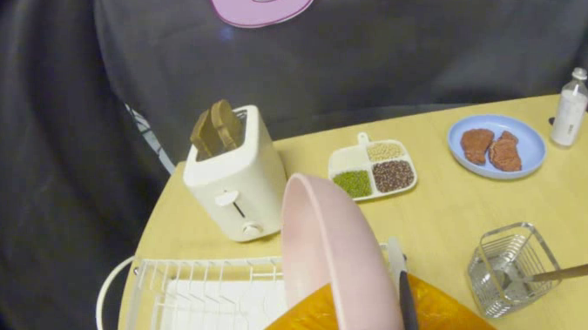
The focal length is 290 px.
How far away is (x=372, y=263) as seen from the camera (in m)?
0.094

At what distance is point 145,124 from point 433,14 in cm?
88.2

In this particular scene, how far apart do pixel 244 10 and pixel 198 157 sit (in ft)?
1.459

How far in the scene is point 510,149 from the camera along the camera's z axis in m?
0.452

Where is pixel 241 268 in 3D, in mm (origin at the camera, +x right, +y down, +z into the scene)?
(-96, 189, 437)

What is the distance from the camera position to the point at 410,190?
479 millimetres

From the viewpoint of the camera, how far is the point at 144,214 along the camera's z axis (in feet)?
2.618

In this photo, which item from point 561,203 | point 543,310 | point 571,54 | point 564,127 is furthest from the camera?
point 571,54

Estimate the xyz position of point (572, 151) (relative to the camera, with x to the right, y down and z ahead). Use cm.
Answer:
(59.7, -3.8, 40.1)

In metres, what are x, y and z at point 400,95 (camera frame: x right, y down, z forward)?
(0.291, -0.231, 0.745)

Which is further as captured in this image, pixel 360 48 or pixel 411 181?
pixel 360 48

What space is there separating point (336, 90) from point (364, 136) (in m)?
0.207

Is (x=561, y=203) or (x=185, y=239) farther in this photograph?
(x=185, y=239)

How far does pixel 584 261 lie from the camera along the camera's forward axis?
0.738 ft

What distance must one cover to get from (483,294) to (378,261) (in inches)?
10.61

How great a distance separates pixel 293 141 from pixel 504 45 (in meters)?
0.675

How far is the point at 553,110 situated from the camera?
0.541 metres

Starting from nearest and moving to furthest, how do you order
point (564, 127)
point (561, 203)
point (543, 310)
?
1. point (543, 310)
2. point (561, 203)
3. point (564, 127)

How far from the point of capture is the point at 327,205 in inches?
4.64

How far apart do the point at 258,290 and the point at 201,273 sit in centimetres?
12.2

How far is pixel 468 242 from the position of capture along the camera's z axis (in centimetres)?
35.2

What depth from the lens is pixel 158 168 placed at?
2.858 ft
